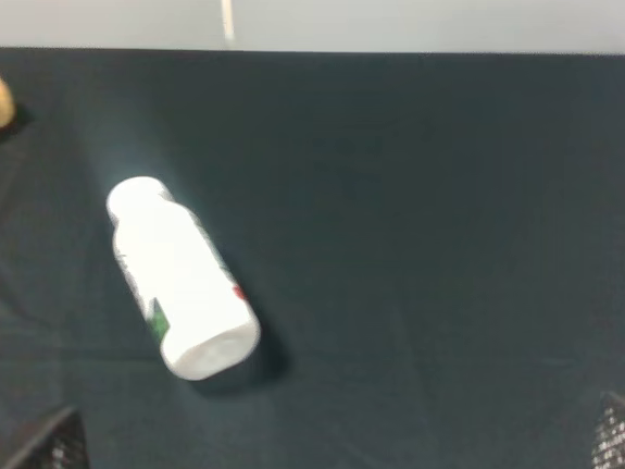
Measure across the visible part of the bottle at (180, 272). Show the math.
Actual size: about 5.6 cm
Edge pixels: (134, 294), (217, 255)
Apparent size = sqrt((217 - 134)^2 + (294 - 255)^2) = 92 px
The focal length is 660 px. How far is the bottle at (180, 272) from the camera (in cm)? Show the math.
Depth = focal length * actual size / apparent size = 660 * 5.6 / 92 = 40.2 cm
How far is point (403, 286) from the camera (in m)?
0.44
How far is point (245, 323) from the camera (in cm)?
37.3
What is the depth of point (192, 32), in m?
0.62
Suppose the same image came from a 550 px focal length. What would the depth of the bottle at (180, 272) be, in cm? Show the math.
Depth = focal length * actual size / apparent size = 550 * 5.6 / 92 = 33.5 cm
